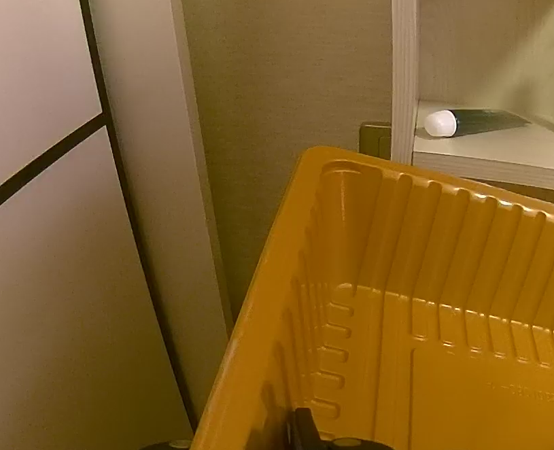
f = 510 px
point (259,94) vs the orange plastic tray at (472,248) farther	point (259,94)
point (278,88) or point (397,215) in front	point (397,215)
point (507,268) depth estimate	25.1cm
